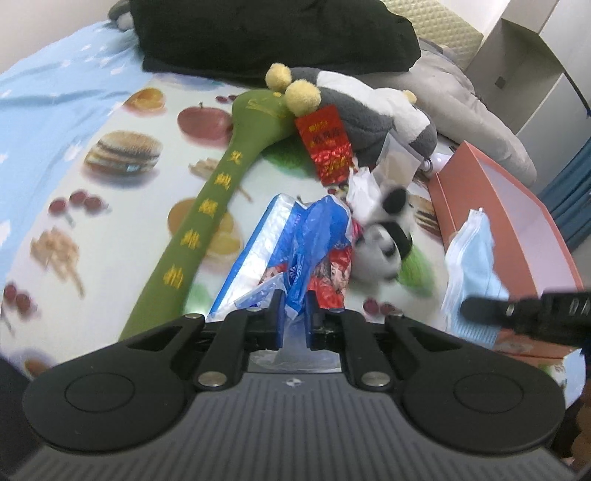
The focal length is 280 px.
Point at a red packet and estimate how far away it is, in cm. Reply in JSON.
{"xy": [327, 144], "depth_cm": 34.4}
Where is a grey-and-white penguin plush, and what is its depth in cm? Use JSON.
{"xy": [369, 107], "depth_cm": 34.9}
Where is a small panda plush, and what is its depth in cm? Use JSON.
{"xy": [384, 241], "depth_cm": 24.9}
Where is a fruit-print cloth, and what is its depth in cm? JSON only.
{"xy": [122, 155], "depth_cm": 27.0}
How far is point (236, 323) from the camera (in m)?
0.092
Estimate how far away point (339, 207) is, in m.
0.192
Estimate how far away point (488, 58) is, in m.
1.363
